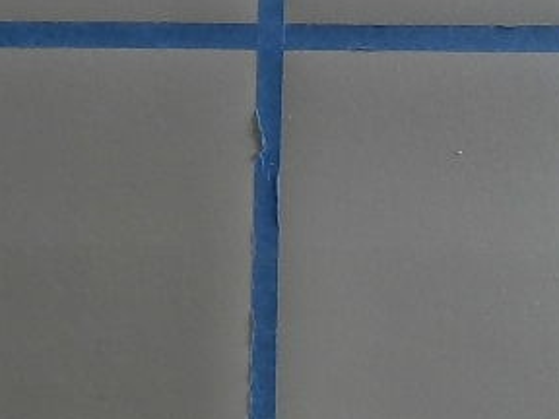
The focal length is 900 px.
Camera-to-pixel (472,361) range?
=> Approx. 34.1 cm
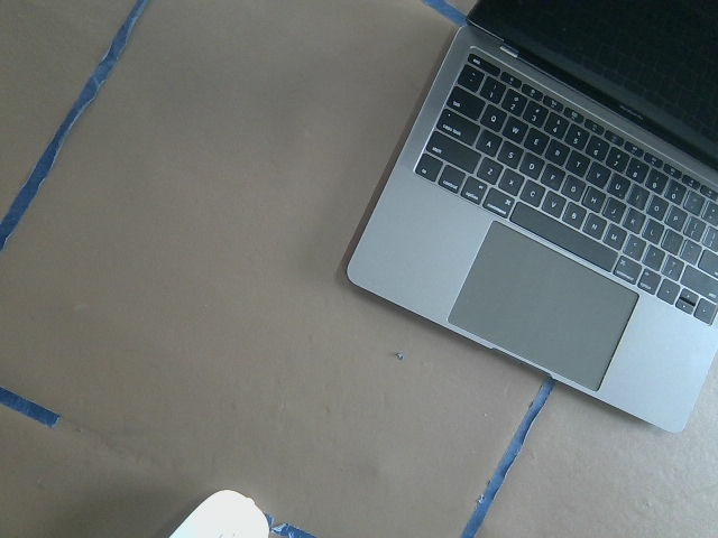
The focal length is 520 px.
Camera-to-pixel (397,92) range?
=> Approx. 39.0 cm
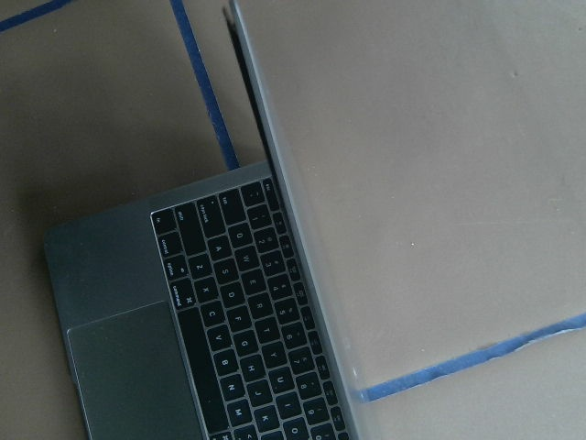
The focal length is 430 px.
Camera-to-pixel (76,111) range?
=> Approx. 36.9 cm
